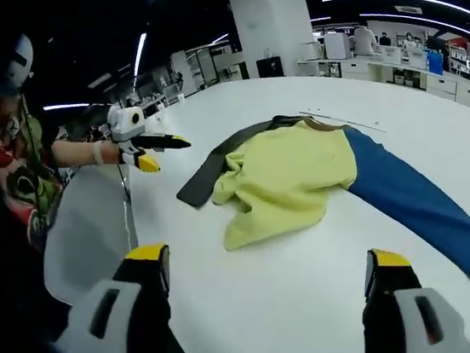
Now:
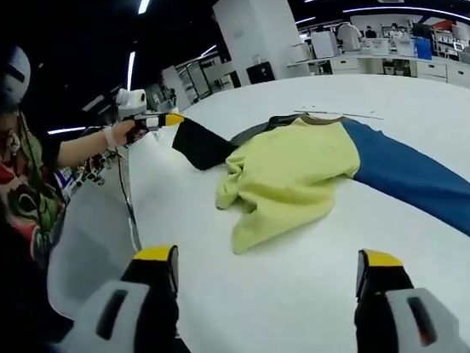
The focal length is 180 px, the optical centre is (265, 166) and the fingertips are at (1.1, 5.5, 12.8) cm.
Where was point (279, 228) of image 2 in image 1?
[271, 231]
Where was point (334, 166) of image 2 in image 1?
[331, 175]
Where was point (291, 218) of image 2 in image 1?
[283, 223]
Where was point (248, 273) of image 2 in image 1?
[237, 270]
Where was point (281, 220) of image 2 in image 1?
[273, 223]
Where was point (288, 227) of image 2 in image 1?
[280, 231]
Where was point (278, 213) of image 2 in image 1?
[272, 216]
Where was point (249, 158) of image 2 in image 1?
[248, 156]
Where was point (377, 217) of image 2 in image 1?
[366, 231]
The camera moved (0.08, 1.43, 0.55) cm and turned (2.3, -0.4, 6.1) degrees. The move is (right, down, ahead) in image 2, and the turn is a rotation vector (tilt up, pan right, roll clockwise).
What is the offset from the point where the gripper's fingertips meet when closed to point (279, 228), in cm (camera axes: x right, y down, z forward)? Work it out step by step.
Match in image 1: (271, 231)
Lens distortion: small
Without the rotation = (271, 231) rotated by (-2.3, 0.4, -6.1) degrees = (280, 238)
Shift in y = 238 - 228 = 10 px
Pixels from centre = 238 - 166 = 72 px
Depth = (focal length · move down - pixels from centre · move ahead) / shift = (180 · 1.43 - 72 · 0.55) / 10 = (257.4 - 39.6) / 10 = 217.8 / 10 = 21.8 cm
Right of the camera ≈ 1.8 cm
Down from the camera ≈ 7.9 cm
Offset = (right, down, depth) - fingertips = (1.8, 7.9, 21.8) - (1.1, 5.5, 12.8) = (0.7, 2.4, 9.0) cm
Would the fingertips close on that exact spot? no
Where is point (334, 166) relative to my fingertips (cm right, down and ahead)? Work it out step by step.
Match in image 1: (331, 175)
Lens distortion: small
Without the rotation = (331, 175) rotated by (-2.3, 0.4, -6.1) degrees = (334, 175)
Shift in y = 175 - 166 = 9 px, too small to triangulate
Depth ≈ 26.9 cm
Right of the camera ≈ 10.9 cm
Down from the camera ≈ 0.1 cm
Offset = (right, down, depth) - fingertips = (10.9, 0.1, 26.9) - (1.1, 5.5, 12.8) = (9.8, -5.4, 14.1) cm
Would the fingertips close on that exact spot? no
